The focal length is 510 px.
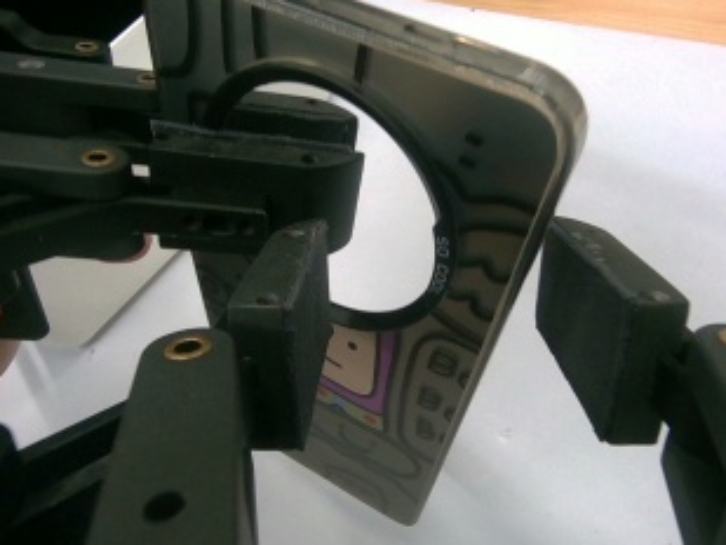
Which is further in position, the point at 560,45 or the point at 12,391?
the point at 12,391

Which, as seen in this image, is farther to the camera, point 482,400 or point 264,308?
point 482,400

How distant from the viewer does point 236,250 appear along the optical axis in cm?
9.7

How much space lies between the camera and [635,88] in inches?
11.18

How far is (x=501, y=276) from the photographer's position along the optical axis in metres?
0.089

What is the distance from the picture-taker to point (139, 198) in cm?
9.3

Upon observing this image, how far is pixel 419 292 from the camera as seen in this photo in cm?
27.2

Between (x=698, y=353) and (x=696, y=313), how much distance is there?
0.173 m

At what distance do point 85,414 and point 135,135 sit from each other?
0.257 metres

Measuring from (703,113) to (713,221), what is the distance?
7.0 cm

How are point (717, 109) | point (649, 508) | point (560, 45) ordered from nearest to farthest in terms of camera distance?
1. point (649, 508)
2. point (717, 109)
3. point (560, 45)

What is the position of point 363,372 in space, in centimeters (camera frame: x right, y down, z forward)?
(0.0, 2.6, 13.3)

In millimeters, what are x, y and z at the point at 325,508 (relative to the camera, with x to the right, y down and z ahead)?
(-17, 107, 233)

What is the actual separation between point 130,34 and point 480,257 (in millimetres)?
368

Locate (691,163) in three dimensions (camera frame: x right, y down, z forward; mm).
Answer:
(166, -55, 245)

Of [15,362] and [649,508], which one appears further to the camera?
[15,362]

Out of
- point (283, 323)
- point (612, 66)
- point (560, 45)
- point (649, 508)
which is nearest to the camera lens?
point (283, 323)

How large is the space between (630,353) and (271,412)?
0.175 ft

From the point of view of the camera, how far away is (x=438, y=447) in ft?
0.465

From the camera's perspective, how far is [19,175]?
84mm

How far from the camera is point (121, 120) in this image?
125 millimetres

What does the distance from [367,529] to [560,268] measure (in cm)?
17.4

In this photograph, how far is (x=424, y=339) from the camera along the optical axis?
10.8 centimetres
